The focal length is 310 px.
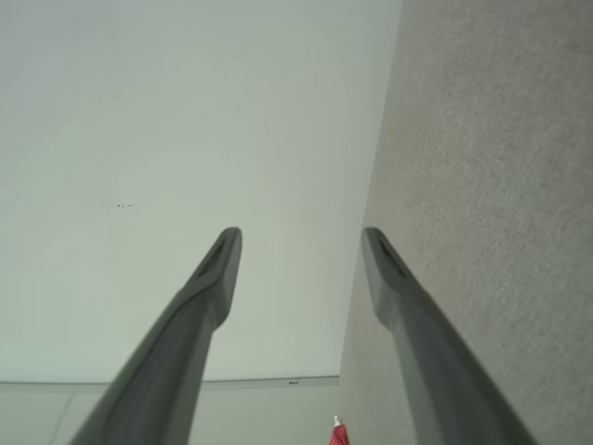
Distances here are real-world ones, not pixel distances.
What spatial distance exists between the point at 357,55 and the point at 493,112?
431 millimetres

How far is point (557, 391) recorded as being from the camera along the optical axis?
141 millimetres

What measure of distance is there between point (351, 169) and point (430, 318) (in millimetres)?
616

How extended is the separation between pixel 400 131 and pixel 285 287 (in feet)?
2.06

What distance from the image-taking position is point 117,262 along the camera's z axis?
790 mm

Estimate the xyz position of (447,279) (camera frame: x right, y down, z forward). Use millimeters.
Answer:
(115, 43, 227)

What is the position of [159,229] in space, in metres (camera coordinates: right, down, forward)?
(-0.337, 0.017, 0.737)

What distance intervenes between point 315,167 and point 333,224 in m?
0.16

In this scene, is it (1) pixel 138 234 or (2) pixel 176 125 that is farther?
(1) pixel 138 234

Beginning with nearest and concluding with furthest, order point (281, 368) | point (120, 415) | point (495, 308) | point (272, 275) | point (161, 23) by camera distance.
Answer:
point (120, 415)
point (495, 308)
point (161, 23)
point (272, 275)
point (281, 368)

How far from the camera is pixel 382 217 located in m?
0.37

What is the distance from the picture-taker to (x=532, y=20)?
14.7 centimetres

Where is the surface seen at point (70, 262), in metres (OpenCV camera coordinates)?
(-0.600, 0.108, 0.785)

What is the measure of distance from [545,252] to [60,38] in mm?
730

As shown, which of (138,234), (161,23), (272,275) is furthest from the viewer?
(272,275)

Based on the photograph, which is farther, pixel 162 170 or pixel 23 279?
pixel 23 279

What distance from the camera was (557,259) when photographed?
14.0 cm

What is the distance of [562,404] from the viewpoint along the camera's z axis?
139 mm

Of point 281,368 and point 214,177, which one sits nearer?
point 214,177

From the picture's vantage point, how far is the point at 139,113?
58.4 centimetres

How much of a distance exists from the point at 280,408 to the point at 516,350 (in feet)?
3.53

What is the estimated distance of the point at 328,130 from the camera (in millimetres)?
613

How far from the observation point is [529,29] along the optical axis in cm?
14.9
